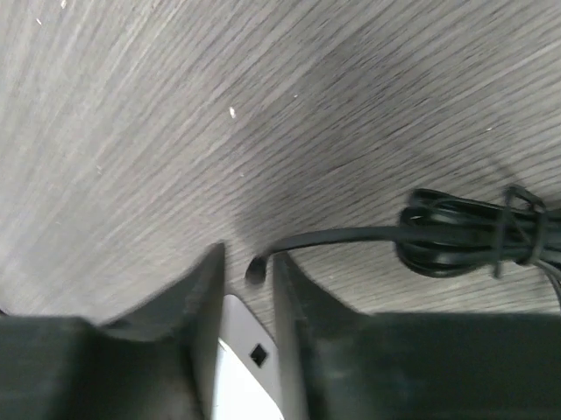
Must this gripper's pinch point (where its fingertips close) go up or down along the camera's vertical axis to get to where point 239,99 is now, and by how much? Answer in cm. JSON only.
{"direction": "up", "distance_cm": 5.7}

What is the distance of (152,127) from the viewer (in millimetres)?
160

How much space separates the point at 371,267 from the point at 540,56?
0.258 ft

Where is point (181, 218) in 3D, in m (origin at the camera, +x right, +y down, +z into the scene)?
(-0.047, 0.004, 0.176)

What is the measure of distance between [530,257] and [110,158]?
0.174 meters

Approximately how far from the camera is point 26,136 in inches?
8.27

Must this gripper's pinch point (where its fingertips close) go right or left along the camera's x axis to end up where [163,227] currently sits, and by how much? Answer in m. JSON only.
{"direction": "left", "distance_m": 0.045}

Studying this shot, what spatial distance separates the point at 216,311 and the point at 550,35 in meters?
0.114

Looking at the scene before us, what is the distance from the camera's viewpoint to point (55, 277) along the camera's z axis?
0.897 feet

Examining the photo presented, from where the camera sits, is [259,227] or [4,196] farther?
[4,196]

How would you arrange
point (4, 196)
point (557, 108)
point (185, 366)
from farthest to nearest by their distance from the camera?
1. point (4, 196)
2. point (557, 108)
3. point (185, 366)

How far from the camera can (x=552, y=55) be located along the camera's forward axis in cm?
9.1

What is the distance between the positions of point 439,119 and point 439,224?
3.0 cm

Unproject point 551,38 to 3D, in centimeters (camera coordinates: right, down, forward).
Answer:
(6.2, -3.9, 9.0)

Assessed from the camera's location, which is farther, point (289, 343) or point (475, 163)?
point (475, 163)

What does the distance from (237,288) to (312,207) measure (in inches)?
2.51

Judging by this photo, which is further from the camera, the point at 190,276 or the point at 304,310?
the point at 190,276

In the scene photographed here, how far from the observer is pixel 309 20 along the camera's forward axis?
11.2 centimetres

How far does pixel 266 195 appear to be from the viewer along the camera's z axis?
0.147 metres

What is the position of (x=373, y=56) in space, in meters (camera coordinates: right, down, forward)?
(0.026, -0.043, 0.108)

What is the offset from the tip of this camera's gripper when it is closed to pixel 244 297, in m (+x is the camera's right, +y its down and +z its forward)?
(-0.003, 0.024, 0.030)

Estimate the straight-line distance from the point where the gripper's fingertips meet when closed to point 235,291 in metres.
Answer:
0.040

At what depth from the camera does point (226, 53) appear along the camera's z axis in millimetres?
129

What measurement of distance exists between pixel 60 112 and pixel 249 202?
0.375 ft

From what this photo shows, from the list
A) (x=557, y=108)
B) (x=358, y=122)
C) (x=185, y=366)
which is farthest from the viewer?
(x=358, y=122)

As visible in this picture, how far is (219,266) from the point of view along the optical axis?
128 mm

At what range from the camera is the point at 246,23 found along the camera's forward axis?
0.121 m
